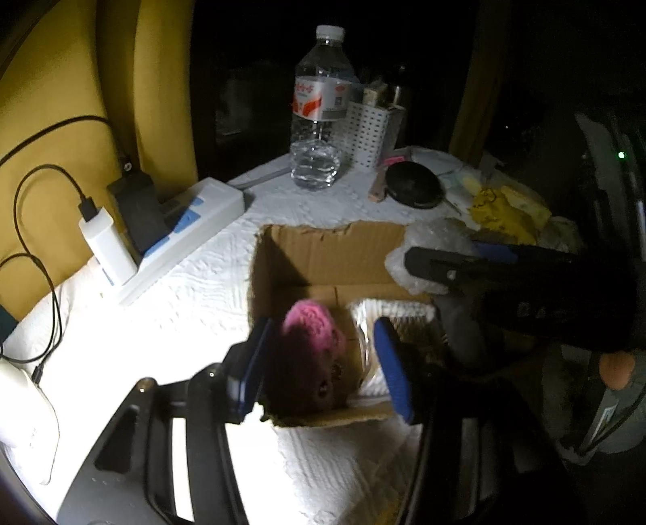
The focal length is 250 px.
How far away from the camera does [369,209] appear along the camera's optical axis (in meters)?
0.318

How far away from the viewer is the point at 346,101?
9.91 inches

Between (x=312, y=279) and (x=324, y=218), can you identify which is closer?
(x=312, y=279)

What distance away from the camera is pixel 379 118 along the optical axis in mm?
322

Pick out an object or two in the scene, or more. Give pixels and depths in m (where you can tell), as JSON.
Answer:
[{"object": "pink plush toy", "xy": [311, 323], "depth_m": 0.150}, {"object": "open cardboard box", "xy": [323, 259], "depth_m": 0.198}, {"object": "clear packet", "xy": [396, 315]}, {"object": "power strip", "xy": [182, 226], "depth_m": 0.219}]

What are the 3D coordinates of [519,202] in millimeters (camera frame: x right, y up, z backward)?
(345, 101, -317)

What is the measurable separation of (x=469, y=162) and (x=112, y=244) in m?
1.030

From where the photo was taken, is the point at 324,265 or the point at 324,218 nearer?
the point at 324,265

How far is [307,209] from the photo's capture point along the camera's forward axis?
303 mm

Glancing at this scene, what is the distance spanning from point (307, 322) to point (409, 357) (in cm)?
7.6

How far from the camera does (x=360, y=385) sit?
0.517 feet

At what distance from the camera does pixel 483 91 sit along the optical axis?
50.9cm

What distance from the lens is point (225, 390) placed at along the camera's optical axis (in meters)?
0.072

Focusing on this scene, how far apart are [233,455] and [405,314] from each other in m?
0.160

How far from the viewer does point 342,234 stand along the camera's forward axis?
184mm

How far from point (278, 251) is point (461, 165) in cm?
39.8

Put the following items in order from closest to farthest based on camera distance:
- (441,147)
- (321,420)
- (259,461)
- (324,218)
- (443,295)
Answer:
(321,420)
(259,461)
(443,295)
(324,218)
(441,147)

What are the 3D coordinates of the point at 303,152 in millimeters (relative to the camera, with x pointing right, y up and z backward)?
(-22, 138, -295)
